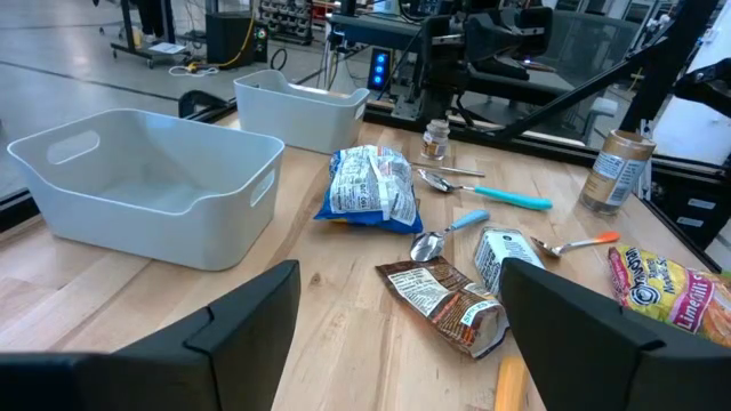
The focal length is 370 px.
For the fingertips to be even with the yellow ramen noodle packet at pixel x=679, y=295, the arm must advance 17 centimeters.
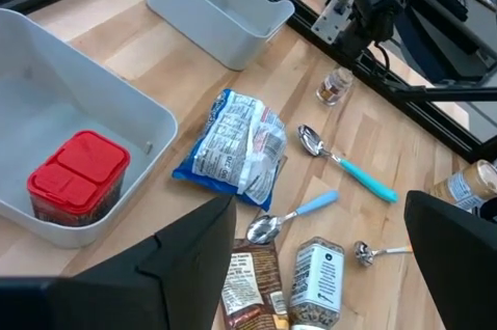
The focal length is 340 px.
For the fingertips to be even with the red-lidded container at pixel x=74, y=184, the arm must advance 13 centimeters.
